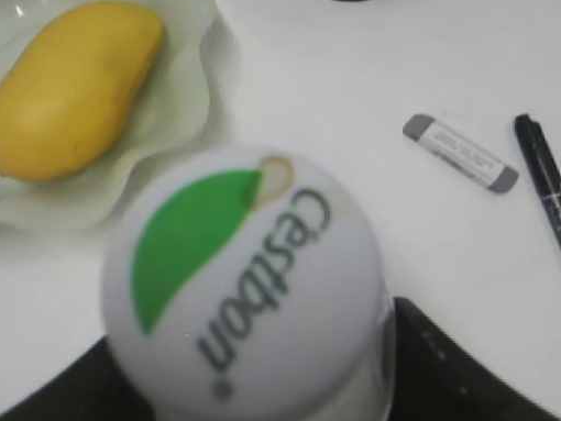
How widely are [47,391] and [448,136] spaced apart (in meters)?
0.265

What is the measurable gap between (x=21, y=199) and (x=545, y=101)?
291 millimetres

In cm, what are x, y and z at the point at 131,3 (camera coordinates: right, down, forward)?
(-8.2, -11.4, 29.3)

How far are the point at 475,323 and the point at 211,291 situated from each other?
0.817ft

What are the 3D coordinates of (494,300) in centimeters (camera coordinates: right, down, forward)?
(11.0, 4.6, 28.7)

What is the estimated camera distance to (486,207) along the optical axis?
0.986 ft

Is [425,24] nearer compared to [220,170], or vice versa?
[220,170]

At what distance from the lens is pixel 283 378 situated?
64 mm

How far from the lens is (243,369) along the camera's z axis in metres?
0.064

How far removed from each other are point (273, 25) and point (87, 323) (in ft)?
0.671

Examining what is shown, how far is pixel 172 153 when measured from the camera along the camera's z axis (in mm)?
310

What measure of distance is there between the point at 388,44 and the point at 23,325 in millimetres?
261

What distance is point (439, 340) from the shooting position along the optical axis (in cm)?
9.8

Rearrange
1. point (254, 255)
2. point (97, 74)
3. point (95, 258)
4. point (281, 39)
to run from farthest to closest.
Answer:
point (281, 39) → point (95, 258) → point (97, 74) → point (254, 255)

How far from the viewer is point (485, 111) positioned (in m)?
0.315

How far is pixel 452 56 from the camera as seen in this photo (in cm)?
32.4

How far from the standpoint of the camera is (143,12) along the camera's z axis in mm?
291

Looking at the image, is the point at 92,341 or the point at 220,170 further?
the point at 92,341

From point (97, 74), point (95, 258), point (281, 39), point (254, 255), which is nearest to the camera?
point (254, 255)

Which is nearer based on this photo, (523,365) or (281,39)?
(523,365)

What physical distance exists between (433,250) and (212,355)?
24.8 cm

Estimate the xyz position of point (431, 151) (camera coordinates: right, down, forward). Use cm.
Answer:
(8.5, -3.4, 30.7)

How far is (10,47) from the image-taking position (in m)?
0.328
